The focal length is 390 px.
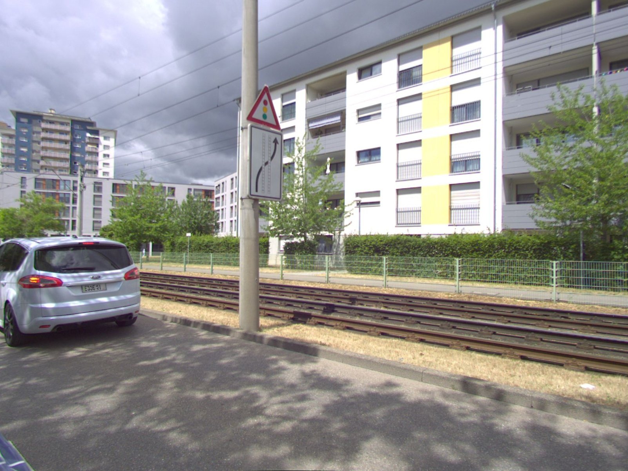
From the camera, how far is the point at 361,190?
25.8 metres

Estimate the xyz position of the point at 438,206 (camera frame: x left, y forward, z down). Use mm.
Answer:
(-7022, 22520, -1600)

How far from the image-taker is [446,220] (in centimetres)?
2219

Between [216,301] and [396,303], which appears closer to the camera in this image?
[396,303]

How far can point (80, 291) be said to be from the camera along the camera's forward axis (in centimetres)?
568

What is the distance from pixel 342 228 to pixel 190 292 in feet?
39.5

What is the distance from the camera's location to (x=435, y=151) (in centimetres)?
2271

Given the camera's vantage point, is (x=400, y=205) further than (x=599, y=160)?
Yes

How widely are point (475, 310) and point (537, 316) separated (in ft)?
4.49

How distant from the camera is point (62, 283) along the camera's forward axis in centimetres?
542

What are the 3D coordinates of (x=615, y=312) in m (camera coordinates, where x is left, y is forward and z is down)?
(-7.07, 9.56, 1.76)

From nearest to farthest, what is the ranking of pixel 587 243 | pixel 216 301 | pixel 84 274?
pixel 84 274 < pixel 216 301 < pixel 587 243

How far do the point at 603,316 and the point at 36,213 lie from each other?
64.3m

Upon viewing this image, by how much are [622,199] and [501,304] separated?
7.00 meters

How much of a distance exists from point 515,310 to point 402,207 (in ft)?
47.9

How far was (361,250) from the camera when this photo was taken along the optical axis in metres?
20.4

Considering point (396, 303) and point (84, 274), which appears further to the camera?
point (396, 303)

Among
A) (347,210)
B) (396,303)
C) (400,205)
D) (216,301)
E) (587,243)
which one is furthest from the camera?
(347,210)

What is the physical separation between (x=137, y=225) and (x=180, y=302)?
2209 centimetres

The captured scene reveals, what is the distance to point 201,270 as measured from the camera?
82.5ft

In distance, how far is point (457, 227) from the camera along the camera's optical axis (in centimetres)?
2183

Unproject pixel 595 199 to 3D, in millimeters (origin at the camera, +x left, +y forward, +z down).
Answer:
(-10330, 14908, -1283)

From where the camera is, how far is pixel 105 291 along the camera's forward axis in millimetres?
5833
